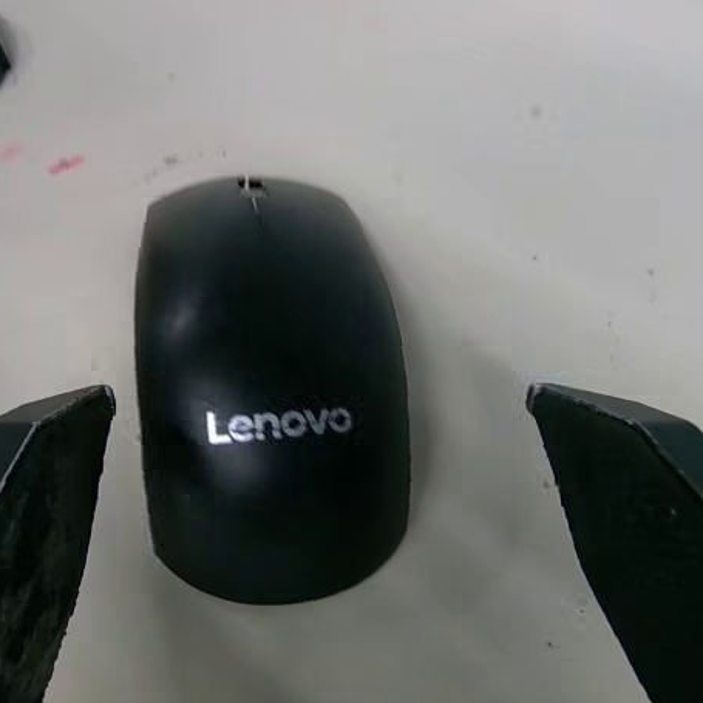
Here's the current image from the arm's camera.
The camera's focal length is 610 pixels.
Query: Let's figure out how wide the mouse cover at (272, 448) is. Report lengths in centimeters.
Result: The real width of the mouse cover at (272, 448) is roughly 5.3 cm.
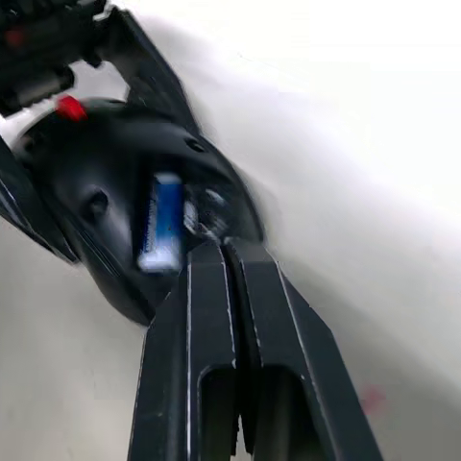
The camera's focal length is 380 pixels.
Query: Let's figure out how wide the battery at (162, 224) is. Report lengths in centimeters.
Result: The real width of the battery at (162, 224) is roughly 1.0 cm.
